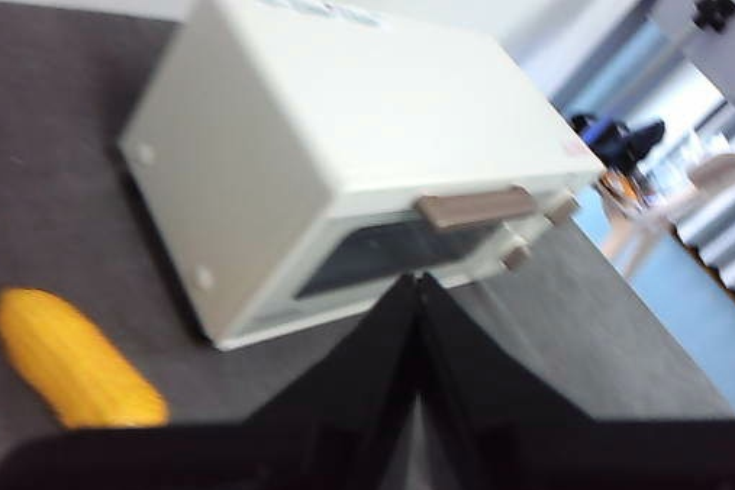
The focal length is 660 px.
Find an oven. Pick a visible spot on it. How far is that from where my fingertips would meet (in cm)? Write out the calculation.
Where the fingertips would meet: pixel (420, 319), depth ~ 12.3 cm
Oven: pixel (334, 177), depth ~ 38.7 cm
Ahead = object depth - fingertip depth = 38.7 - 12.3 = 26.4 cm
Right of the fingertips ~ -4.9 cm
Down from the fingertips ~ -2.0 cm
Distance = sqrt(ahead**2 + right**2 + down**2) = sqrt(26.4**2 + (-4.9)**2 + (-2.0)**2) = 26.9 cm
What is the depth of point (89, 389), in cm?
38.6
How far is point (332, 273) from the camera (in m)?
0.48
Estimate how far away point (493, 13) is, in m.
1.14
